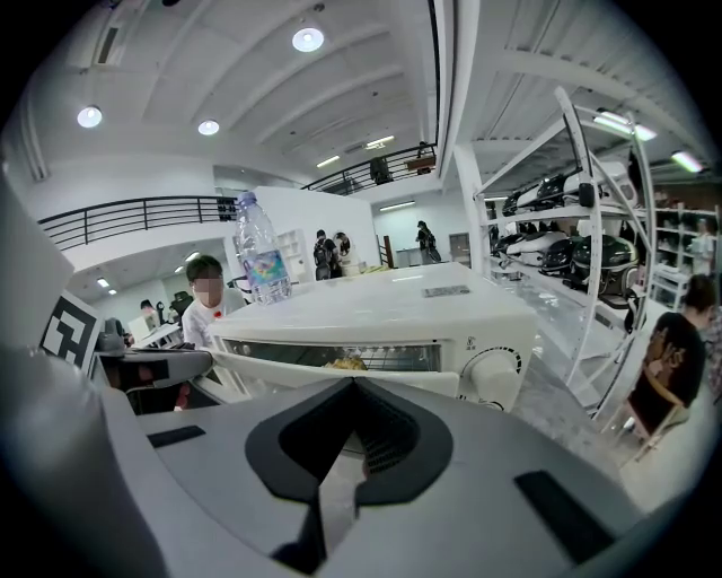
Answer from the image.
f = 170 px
- Give the depth of pixel (222, 250) relative to the camera. Use meters.
- 3.84 m
- What's farther from the viewpoint: pixel (269, 208) or the round knob seen at (492, 368)?
- Pixel (269, 208)
- So how far is pixel (222, 250) from the round knob seen at (492, 368)? Use meters.
- 5.43 m
- How far is pixel (220, 229) from me, looking through this camera? Use meters.
- 3.42 m
- What's the z-distance of pixel (317, 198) from the camera? Use meters.
- 3.52 m
- Which one's further back, pixel (335, 169) or pixel (263, 325)?
- Pixel (335, 169)
- Judging from the image, how far is pixel (269, 208) from pixel (317, 198)? Use meters.
- 1.34 m
- What's the depth of pixel (474, 377) in this frame? Use meters.
- 0.11 m
